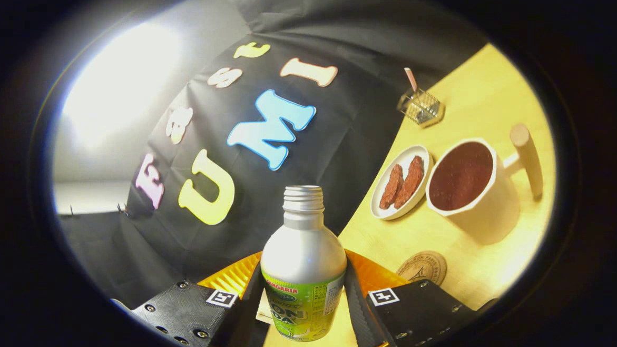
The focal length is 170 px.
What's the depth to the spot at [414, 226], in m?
0.220 m
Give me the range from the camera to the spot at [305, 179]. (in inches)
24.1 in
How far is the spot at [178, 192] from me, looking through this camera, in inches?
25.6 in
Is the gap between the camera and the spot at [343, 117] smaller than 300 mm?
no
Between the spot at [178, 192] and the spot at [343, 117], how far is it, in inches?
32.8 in
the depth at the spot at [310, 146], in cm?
62.7 cm
